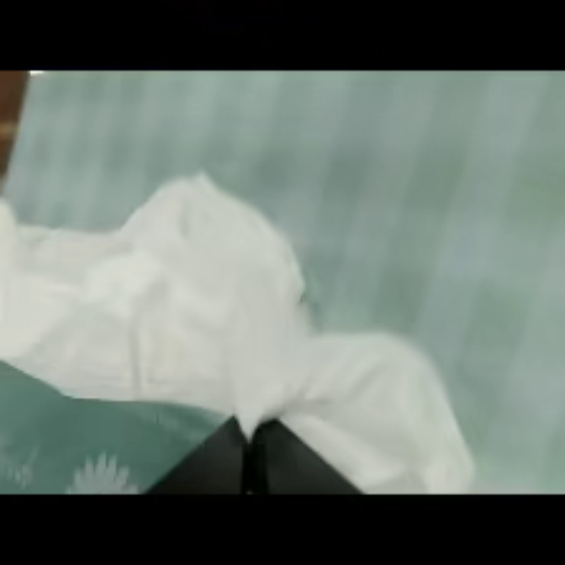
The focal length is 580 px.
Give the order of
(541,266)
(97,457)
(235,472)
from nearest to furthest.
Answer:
(235,472), (541,266), (97,457)

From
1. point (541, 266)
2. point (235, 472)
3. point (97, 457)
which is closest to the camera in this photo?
point (235, 472)

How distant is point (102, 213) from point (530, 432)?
21.04 inches

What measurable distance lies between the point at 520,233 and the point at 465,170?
64 mm

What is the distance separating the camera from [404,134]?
18.61 inches

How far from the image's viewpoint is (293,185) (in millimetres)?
539

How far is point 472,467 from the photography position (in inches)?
16.31

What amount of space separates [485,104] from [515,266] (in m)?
0.126

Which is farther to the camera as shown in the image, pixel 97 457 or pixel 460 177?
pixel 97 457

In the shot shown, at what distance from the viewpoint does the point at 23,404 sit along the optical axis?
0.743 metres

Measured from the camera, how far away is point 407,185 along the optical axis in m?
0.468

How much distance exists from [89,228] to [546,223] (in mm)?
520

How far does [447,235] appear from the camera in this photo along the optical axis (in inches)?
17.61

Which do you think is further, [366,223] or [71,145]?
[71,145]

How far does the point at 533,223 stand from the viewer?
0.410 m

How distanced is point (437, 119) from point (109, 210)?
40.8 centimetres

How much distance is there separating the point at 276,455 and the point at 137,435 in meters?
0.491

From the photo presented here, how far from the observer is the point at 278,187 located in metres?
0.550

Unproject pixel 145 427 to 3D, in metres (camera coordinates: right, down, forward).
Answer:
(-0.107, 0.121, 0.615)

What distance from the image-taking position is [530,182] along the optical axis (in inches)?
16.16

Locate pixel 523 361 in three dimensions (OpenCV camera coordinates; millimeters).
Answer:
(198, 34, 413)

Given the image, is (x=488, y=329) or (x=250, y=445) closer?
(x=250, y=445)

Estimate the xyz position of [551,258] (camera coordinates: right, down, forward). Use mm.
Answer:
(213, -39, 404)
